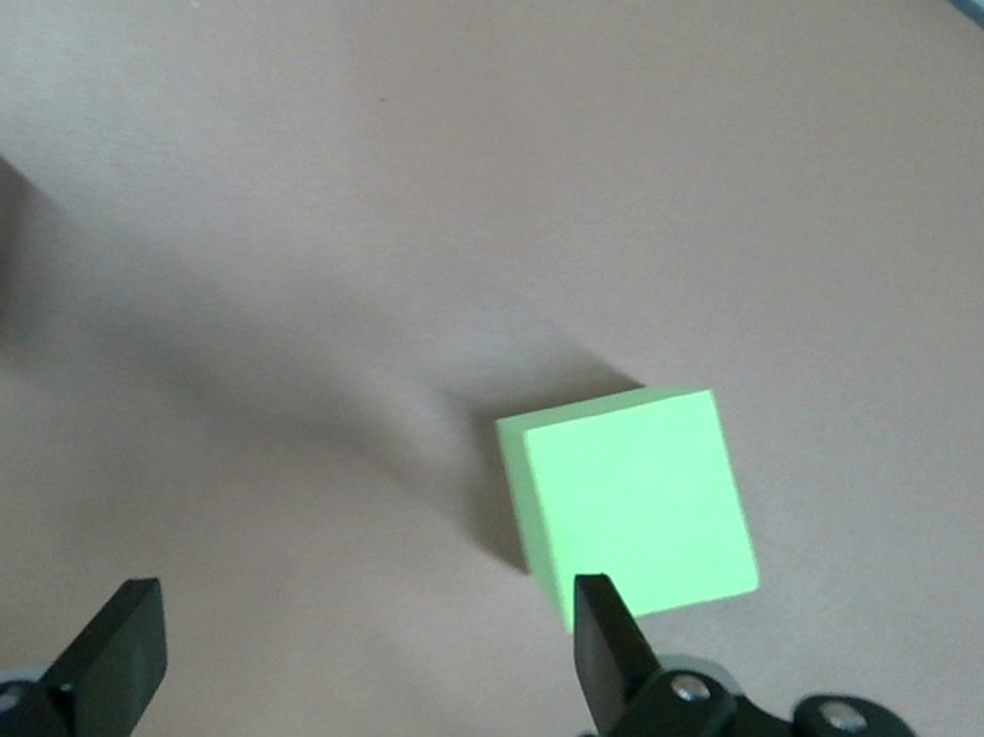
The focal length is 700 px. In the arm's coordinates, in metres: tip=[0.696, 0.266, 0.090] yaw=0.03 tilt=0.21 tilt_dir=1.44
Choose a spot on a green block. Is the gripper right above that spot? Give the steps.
Green block: pixel (622, 487)
Where the gripper would land: (376, 517)
Error right in the picture: about 0.074 m
Error up in the picture: about 0.017 m
Picture right, in the arm's axes = (cos(yaw), sin(yaw)) = (cos(0.03), sin(0.03)) = (1.000, 0.030)
Picture up, in the arm's axes = (-sin(yaw), cos(yaw)) = (-0.030, 1.000)
Move = error right * picture right + error up * picture up = 0.074 * (1.000, 0.030) + 0.017 * (-0.030, 1.000) = (0.073, 0.019) m
Target = tip + move = (0.696, 0.266) + (0.073, 0.019) = (0.769, 0.285) m
Length of the move = sqrt(0.073^2 + 0.019^2) = 0.075 m
Lined up (within 0.02 m)? 0.075 >= 0.02, so no
